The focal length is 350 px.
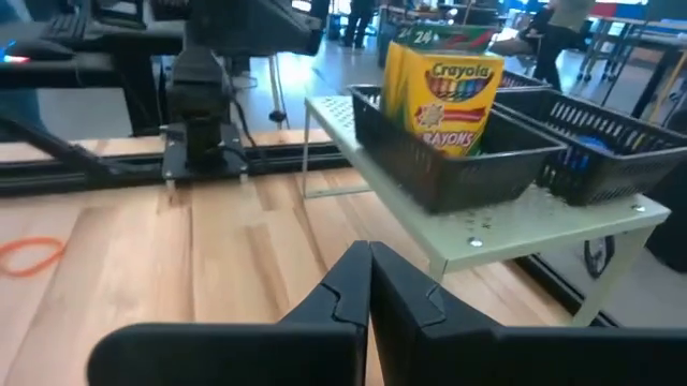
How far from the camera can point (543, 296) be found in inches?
15.79

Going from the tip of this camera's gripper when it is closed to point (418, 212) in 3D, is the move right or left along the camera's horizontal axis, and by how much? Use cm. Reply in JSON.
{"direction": "right", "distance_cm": 4.6}

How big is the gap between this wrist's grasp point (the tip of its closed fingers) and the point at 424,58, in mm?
183

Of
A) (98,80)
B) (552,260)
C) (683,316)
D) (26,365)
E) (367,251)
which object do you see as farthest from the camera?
(683,316)

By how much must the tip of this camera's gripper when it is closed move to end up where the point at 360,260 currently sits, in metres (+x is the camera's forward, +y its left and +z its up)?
(-0.020, 0.005, 0.002)

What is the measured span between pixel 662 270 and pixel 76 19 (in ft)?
9.076

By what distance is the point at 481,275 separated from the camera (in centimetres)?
42.3

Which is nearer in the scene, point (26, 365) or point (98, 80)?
point (26, 365)

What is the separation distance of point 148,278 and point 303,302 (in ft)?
1.210

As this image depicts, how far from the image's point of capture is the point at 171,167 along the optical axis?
1.705 feet

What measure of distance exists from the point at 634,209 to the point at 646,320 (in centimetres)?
170.9

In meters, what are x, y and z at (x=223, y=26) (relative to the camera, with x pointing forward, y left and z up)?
(0.236, 0.080, 0.116)

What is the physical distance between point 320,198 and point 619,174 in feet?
1.208

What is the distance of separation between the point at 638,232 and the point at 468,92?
205mm

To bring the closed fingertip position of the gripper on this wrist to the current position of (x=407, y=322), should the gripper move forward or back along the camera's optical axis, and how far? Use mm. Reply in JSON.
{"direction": "back", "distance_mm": 44}

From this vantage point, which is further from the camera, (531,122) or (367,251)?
(531,122)

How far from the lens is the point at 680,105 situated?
2005 mm

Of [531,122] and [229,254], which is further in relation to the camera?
[229,254]

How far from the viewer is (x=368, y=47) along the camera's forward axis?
492.8 centimetres

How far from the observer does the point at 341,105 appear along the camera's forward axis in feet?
1.439

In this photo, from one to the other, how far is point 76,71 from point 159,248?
0.663 meters

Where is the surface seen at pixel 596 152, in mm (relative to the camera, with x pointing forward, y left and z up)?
(244, -182, 30)

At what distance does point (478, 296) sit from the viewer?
1.286ft

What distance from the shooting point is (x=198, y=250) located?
0.413 metres

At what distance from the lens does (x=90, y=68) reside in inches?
32.07

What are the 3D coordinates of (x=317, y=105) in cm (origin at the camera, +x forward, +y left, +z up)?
(43.2, 2.9, 11.2)

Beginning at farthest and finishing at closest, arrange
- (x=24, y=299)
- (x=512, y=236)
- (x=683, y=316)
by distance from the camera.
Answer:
1. (x=683, y=316)
2. (x=24, y=299)
3. (x=512, y=236)
